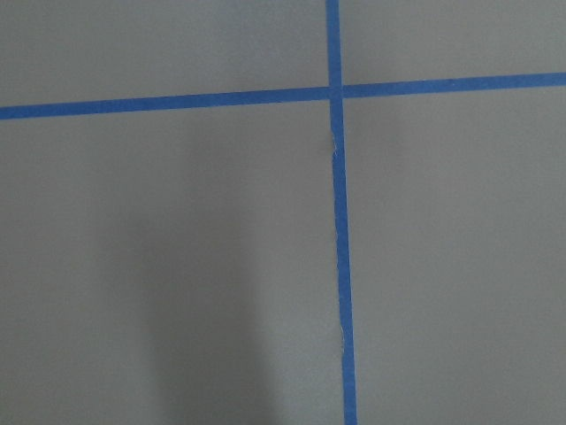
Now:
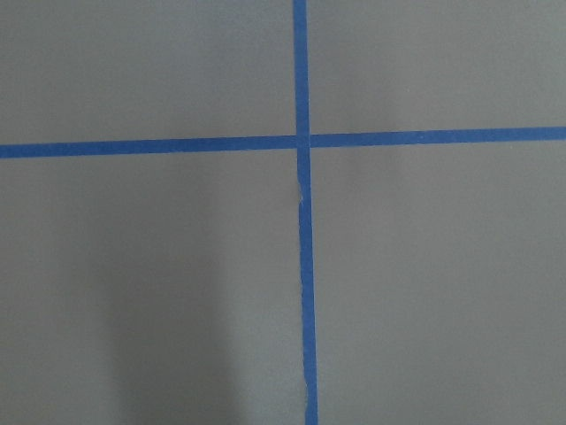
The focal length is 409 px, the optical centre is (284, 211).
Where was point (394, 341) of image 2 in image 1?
[430, 289]
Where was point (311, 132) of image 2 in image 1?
[344, 83]
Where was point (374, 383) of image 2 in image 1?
[411, 331]
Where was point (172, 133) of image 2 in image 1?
[209, 87]
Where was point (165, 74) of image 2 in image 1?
[201, 31]
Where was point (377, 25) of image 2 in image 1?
out of view
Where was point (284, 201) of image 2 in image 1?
[318, 152]
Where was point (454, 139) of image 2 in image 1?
[486, 86]
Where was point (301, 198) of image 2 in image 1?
[335, 149]
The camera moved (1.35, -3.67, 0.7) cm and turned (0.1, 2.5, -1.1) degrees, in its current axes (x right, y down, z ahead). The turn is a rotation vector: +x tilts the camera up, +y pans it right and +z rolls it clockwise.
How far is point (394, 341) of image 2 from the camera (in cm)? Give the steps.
Same point in image 1: (430, 289)
Lens distortion: small
Without the rotation = (430, 289) rotated by (-0.1, -2.5, 1.1) degrees = (409, 291)
Parallax in y = 291 - 341 = -50 px
Pixels from centre = 291 - 211 = 80 px
Depth = (focal length * move down - pixels from centre * move ahead) / parallax = (409 * (-3.67) - 80 * 0.7) / (-50) = (-1501.03 - 56) / (-50) = -1557.03 / (-50) = 31.1 cm
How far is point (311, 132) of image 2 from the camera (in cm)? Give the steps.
Same point in image 1: (344, 83)
Lens distortion: small
Without the rotation = (344, 83) rotated by (-0.1, -2.5, 1.1) degrees = (328, 85)
Parallax in y = 85 - 132 = -47 px
Pixels from centre = 85 - 211 = -126 px
Depth = (focal length * move down - pixels from centre * move ahead) / parallax = (409 * (-3.67) - (-126) * 0.7) / (-47) = (-1501.03 - (-88.2)) / (-47) = -1412.83 / (-47) = 30.1 cm
